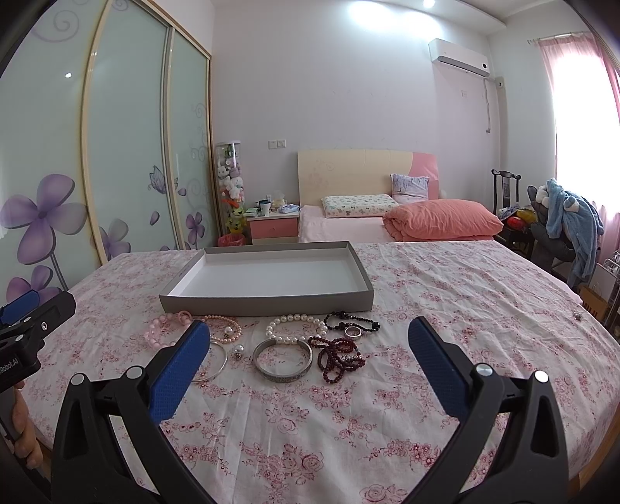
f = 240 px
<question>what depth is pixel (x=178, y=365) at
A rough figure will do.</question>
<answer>approx. 7 cm</answer>
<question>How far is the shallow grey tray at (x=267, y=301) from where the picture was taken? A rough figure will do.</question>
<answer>approx. 31 cm</answer>
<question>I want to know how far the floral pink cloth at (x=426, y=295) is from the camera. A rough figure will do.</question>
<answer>approx. 35 cm</answer>
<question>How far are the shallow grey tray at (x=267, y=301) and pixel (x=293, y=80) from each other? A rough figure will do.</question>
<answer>approx. 242 cm</answer>
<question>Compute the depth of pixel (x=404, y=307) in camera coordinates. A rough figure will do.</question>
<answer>approx. 33 cm</answer>
